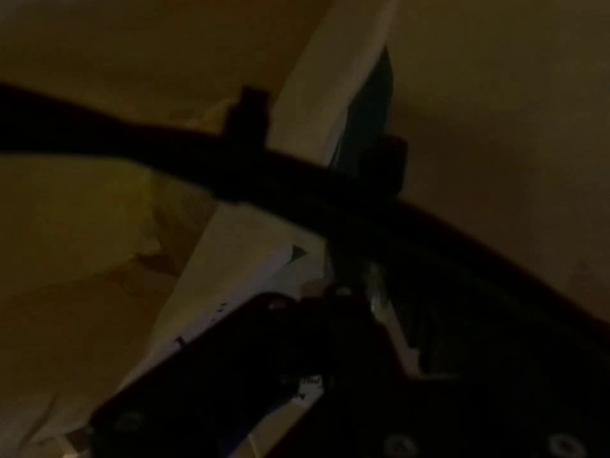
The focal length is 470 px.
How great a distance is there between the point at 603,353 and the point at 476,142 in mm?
423

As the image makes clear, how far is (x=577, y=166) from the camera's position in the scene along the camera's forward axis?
48.8 cm

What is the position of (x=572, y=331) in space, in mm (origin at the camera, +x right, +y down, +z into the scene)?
(63, 24, 113)

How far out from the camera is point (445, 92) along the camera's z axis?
0.492 meters

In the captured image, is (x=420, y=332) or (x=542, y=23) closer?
(x=420, y=332)

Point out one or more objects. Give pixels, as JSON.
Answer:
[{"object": "thick dark cable", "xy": [292, 191]}]

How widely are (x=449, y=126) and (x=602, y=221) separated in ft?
0.605

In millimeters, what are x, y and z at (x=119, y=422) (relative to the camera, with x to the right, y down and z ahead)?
(-33, 34, 81)

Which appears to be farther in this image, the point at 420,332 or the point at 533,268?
the point at 533,268

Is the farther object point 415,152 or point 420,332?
point 415,152

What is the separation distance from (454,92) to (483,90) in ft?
0.095

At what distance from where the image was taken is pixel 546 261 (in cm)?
50.6

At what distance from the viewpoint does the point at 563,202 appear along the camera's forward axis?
0.495 meters

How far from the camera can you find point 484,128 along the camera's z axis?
19.40 inches

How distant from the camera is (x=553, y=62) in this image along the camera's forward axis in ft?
1.564

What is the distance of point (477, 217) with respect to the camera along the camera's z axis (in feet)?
1.662

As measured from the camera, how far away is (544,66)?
0.478 metres

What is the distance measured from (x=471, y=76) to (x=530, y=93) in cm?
6.1
